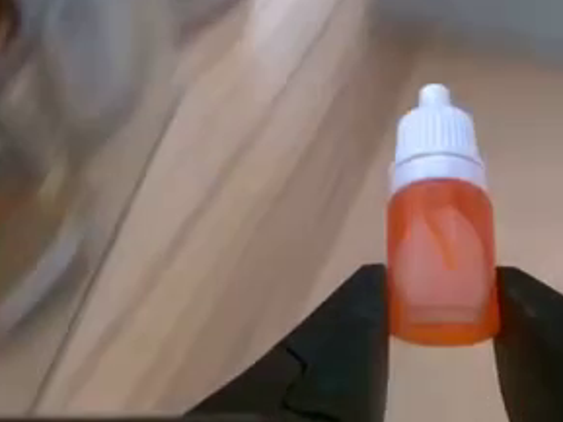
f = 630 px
<question>Point 556,380 further away than the small orange bottle near 439,232?</question>
<answer>No.</answer>
<question>Out of point 330,401 and point 149,0, which one is the farther away? Use a full sentence.</question>
<answer>Given point 330,401 and point 149,0, the farther one from the lens is point 149,0.</answer>
<question>When you look at this photo, can you tell me which of the two, point 562,251 or point 213,102, is positioned farther away from the camera that took it? Use a full sentence.</question>
<answer>Of the pair point 562,251 and point 213,102, the one farther out is point 213,102.</answer>
<question>is point 413,265 nearer to camera compared to point 172,304</question>
<answer>Yes.</answer>
<question>how far is it the small orange bottle near 439,232 to point 562,251
Give it in cm. Use a full sentence.</question>
<answer>The Euclidean distance from the small orange bottle near 439,232 to point 562,251 measures 12.0 cm.</answer>
<question>Find the real distance, not the image one, between point 149,0 and point 330,401. Give it in cm. Use a full sentence.</question>
<answer>From point 149,0 to point 330,401 it is 21.0 cm.</answer>
